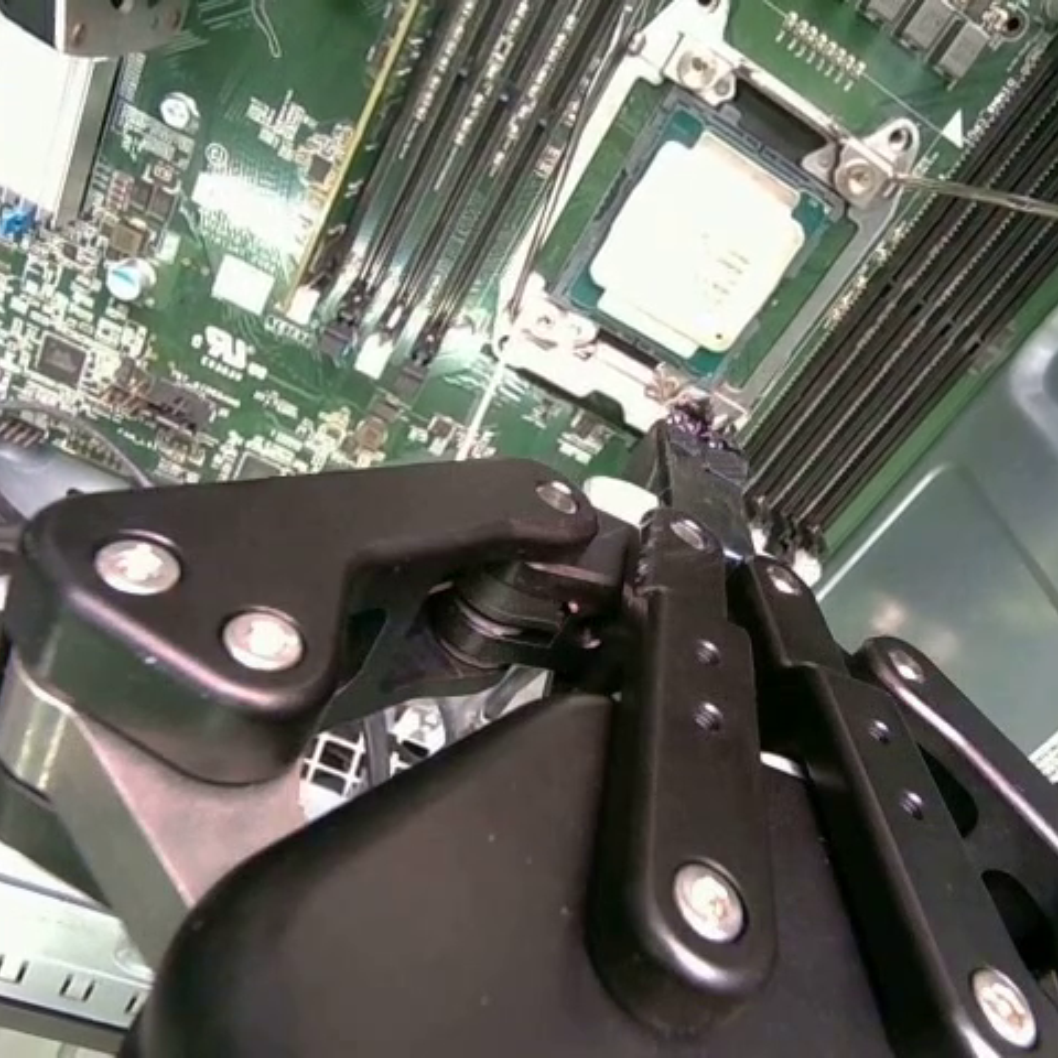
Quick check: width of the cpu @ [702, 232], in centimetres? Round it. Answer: approx. 4 cm
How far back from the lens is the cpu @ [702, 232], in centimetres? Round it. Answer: approx. 21 cm
